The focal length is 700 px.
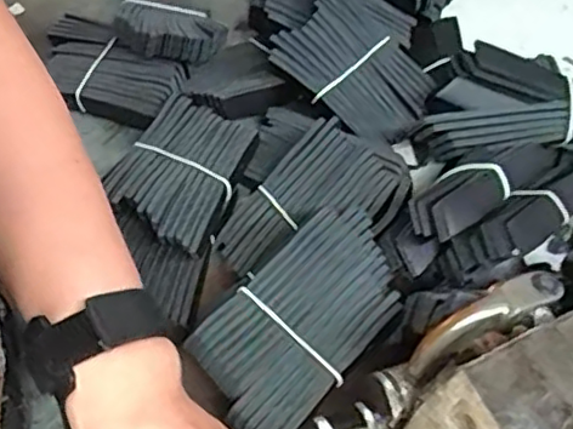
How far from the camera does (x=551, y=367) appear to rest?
0.886 feet

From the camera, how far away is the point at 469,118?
47.1cm

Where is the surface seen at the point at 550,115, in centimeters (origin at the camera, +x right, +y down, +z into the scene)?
(16.3, -6.3, 46.4)

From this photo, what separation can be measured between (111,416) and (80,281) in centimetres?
5.5

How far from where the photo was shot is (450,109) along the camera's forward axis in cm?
48.1

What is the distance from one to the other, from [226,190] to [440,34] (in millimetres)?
227

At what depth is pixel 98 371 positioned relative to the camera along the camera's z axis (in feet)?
0.907

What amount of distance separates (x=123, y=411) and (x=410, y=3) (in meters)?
0.380

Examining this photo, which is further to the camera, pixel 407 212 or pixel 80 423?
pixel 407 212

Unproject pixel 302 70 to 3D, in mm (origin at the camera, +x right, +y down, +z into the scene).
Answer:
(10, -97, 470)

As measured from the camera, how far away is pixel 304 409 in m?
0.345

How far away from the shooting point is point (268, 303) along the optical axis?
0.366 m

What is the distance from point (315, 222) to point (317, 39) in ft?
0.484

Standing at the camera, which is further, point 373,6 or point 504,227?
point 373,6

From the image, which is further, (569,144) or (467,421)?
(569,144)

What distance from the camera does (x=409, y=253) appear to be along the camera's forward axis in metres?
0.405

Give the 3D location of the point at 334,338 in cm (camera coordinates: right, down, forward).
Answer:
(2.2, 6.2, 36.2)

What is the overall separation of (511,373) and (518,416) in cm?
1.5

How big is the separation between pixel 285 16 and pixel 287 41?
23mm

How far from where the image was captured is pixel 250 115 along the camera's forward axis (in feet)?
1.648

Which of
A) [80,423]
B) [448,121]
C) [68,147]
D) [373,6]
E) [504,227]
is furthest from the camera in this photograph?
[373,6]

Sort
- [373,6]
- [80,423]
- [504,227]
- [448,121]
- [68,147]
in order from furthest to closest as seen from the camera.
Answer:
1. [373,6]
2. [448,121]
3. [504,227]
4. [68,147]
5. [80,423]

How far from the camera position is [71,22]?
0.514m
